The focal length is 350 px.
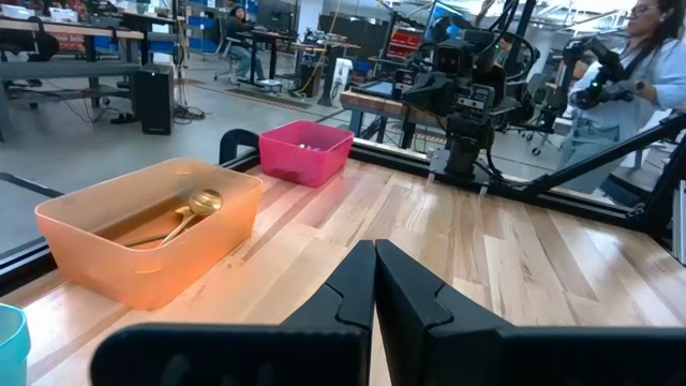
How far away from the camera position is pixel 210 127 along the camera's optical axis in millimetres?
3861

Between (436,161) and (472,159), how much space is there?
0.256 ft

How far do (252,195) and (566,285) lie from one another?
0.409 m

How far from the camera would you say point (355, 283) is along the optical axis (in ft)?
0.242

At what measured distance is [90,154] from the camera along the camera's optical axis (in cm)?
272.4

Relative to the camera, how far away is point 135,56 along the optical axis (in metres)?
3.699

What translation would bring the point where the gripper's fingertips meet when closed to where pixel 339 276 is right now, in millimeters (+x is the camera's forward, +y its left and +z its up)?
(-32, 11, 1)

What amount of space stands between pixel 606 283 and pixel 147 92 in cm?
381.4

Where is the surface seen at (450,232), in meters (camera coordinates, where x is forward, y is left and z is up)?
(0.530, -0.161, -0.055)

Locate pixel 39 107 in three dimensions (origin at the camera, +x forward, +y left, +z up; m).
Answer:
(3.493, 3.116, 0.899)

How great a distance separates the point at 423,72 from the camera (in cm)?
61.4

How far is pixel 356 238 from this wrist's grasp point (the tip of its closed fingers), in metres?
0.359

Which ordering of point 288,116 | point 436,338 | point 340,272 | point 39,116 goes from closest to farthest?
point 436,338 < point 340,272 < point 39,116 < point 288,116

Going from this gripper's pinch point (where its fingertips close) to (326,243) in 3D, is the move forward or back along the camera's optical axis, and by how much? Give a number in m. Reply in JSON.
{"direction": "forward", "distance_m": 0.330}

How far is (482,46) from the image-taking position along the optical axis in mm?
568

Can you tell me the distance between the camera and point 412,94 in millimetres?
524

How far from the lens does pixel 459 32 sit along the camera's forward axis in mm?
616

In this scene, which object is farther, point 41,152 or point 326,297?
point 41,152

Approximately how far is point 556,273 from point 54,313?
554mm

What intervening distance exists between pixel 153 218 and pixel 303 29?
17.175 ft

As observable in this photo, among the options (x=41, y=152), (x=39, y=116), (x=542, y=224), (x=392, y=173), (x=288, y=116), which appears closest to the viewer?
(x=542, y=224)

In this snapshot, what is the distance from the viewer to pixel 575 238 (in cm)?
58.1

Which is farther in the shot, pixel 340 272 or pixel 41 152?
pixel 41 152

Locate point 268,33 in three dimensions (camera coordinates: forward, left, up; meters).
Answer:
(5.017, 1.118, 2.357)

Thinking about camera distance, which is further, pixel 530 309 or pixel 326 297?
pixel 530 309

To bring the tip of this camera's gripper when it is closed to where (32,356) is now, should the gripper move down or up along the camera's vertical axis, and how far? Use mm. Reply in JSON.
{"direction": "down", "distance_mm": 93}

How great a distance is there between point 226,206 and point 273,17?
5.343m
